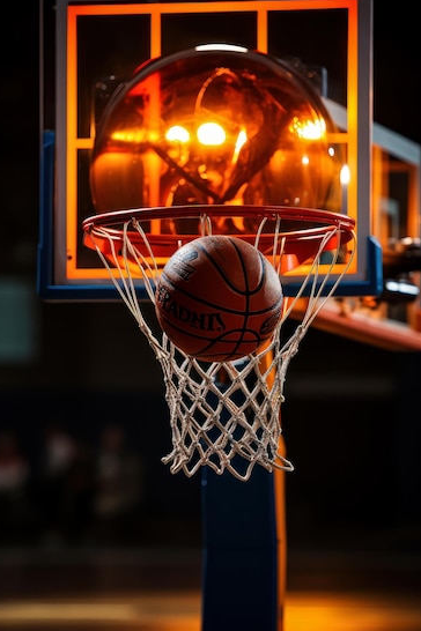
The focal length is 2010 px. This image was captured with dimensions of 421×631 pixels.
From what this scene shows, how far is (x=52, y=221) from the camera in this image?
7.21m

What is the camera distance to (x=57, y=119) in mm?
7149

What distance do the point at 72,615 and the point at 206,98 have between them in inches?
421

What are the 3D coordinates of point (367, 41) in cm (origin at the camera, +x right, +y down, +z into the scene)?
(54, -95, 696)

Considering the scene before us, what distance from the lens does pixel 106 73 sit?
23.8 feet

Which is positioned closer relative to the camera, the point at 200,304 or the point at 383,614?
the point at 200,304

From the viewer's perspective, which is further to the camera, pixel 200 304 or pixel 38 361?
pixel 38 361

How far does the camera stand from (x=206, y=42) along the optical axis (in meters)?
7.13

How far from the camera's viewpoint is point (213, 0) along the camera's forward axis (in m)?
7.08

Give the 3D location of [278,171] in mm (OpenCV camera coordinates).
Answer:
(229, -488, 6817)

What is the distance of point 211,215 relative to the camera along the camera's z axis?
6.09 metres

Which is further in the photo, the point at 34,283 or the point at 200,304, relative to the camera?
the point at 34,283

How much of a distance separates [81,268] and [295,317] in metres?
1.07

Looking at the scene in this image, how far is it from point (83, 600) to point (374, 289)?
11633 millimetres

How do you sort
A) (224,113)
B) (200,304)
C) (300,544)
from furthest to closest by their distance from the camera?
(300,544) > (224,113) > (200,304)

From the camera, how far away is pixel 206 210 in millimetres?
6002

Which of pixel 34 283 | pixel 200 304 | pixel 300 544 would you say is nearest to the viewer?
pixel 200 304

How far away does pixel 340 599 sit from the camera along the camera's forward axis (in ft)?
59.3

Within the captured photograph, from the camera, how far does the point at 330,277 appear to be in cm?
695

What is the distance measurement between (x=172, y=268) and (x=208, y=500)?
2.79 m

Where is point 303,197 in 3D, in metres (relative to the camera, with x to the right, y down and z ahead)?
(0.32, -0.40, 6.87)

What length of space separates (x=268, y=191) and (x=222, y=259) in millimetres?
1172

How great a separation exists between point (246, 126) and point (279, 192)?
0.86ft
